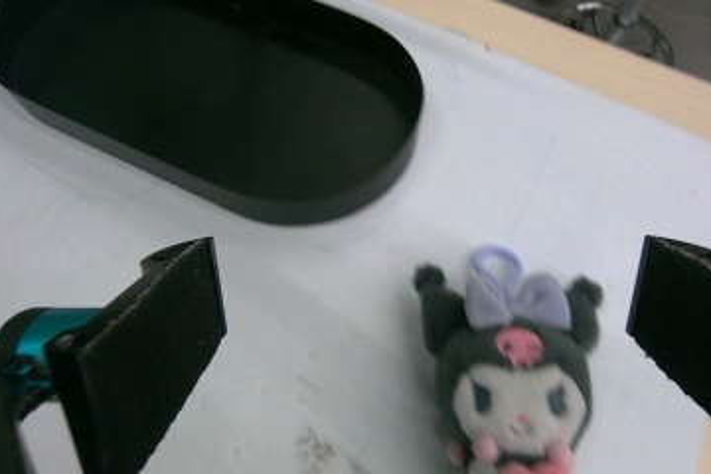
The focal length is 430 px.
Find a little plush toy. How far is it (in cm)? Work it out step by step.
Location: (510, 336)
Edges: (437, 360), (585, 360)
Size in pixels = 585 − 437 = 148 px
Actual size ≈ 6.0 cm
Depth = focal length × actual size / size in pixels = 430 × 6.0 / 148 = 17.4 cm
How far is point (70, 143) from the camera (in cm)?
27.2
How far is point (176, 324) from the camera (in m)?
0.07
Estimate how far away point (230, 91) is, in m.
0.29
